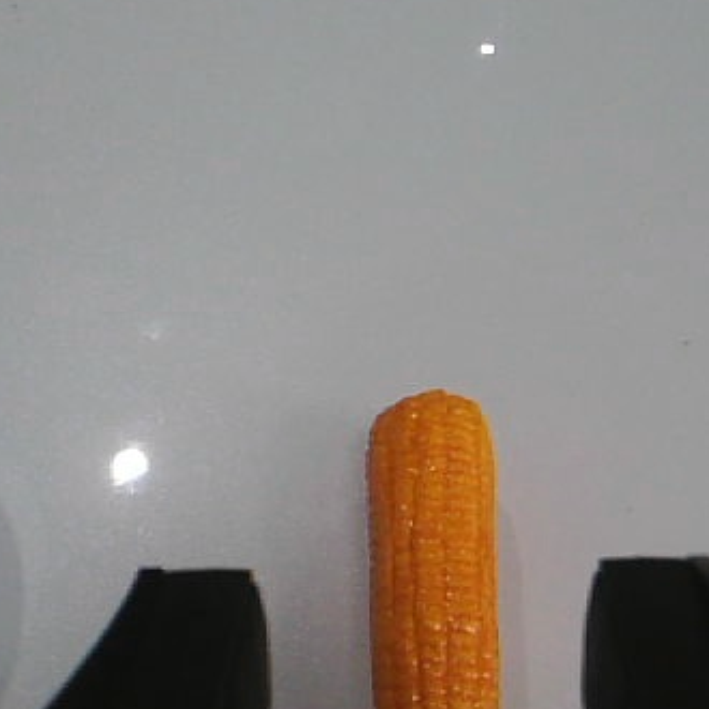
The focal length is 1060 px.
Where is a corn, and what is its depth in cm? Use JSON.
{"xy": [428, 467], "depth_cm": 34.2}
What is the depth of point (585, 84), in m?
0.528
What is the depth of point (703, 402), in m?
0.417
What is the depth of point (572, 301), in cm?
44.4
